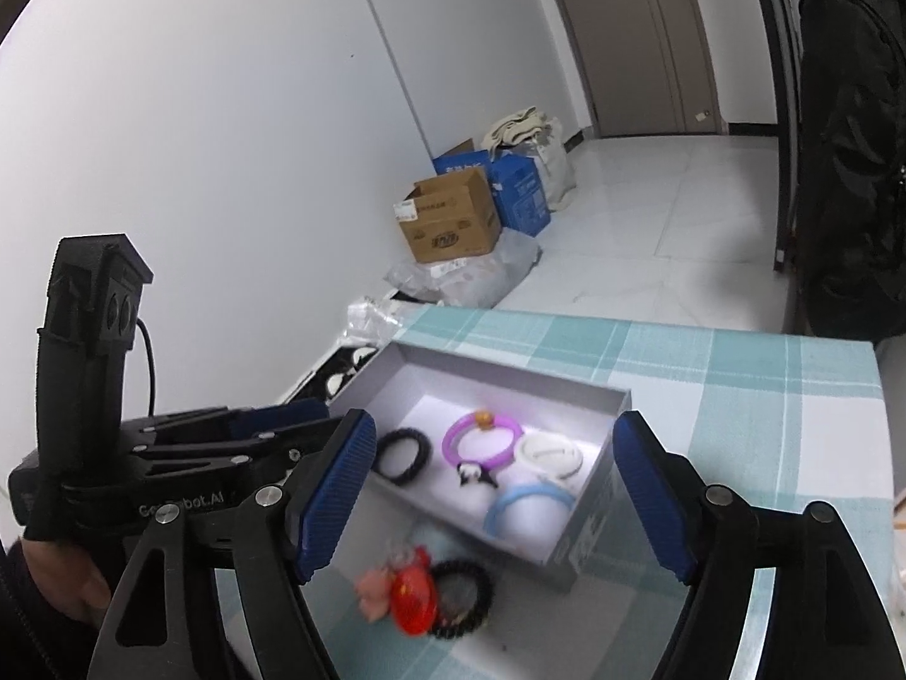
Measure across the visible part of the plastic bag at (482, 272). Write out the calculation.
Actual span ≈ 42.1 cm
Edge pixels: (412, 296), (539, 254)
Span in pixels = sqrt((539 - 412)^2 + (296 - 254)^2) = 134 px
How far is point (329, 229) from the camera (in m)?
1.034
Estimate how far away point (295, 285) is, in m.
0.970
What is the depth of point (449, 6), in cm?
124.8
